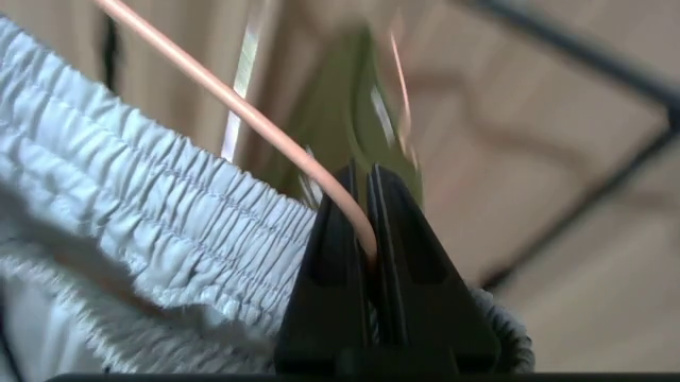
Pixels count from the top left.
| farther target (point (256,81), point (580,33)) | point (256,81) |
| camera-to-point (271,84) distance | 68.0 centimetres |
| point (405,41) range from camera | 54.3 centimetres |
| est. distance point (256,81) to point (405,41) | 30.1 centimetres |
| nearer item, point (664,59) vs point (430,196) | point (664,59) |
